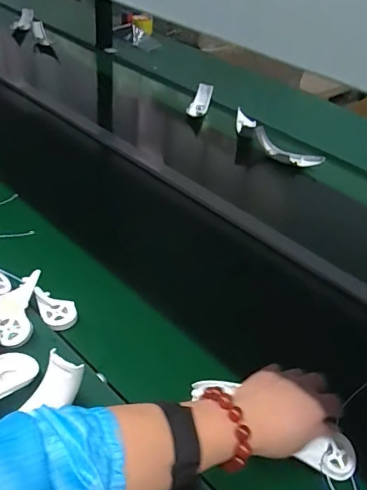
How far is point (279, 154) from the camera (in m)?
1.09
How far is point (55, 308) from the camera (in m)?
0.59
